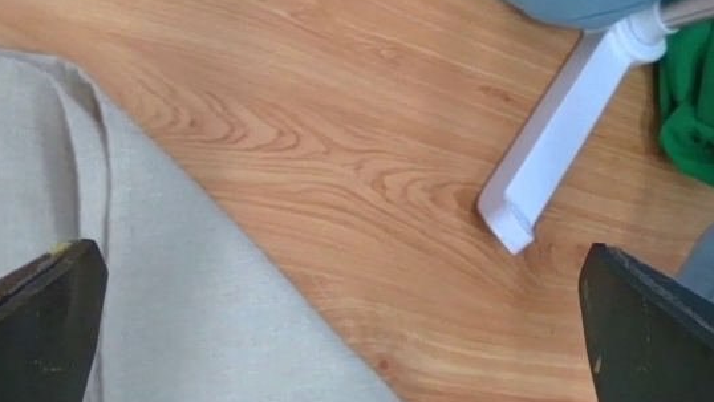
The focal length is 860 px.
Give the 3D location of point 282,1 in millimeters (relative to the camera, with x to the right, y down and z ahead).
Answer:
(-38, -101, 431)

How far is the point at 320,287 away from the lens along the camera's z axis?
435mm

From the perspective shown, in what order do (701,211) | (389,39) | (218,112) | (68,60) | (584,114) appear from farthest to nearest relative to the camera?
(701,211)
(584,114)
(389,39)
(218,112)
(68,60)

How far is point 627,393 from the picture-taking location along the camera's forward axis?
0.127 metres

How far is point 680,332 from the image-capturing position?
10.7cm

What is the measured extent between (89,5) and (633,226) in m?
0.371

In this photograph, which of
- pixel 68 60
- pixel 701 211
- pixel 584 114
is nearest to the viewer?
pixel 68 60

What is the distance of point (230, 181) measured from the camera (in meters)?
0.411

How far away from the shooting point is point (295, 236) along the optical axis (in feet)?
1.402

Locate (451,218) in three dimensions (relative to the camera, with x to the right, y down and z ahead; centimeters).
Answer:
(5.3, 0.9, 48.4)

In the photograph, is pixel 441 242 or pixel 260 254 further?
pixel 441 242

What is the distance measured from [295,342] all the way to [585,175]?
0.757 ft

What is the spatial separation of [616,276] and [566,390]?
1.364 ft

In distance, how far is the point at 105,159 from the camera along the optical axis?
1.227 ft

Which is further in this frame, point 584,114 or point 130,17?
point 584,114

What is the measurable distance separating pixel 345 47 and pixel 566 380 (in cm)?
24.2

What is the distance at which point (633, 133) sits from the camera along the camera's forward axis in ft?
1.886

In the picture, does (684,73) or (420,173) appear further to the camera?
(684,73)

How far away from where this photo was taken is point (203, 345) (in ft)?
1.301

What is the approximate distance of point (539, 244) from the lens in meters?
0.520

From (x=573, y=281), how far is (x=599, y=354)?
0.406 meters

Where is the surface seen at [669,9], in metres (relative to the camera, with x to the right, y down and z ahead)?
(0.189, -0.116, 0.518)

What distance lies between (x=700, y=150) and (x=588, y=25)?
0.115m
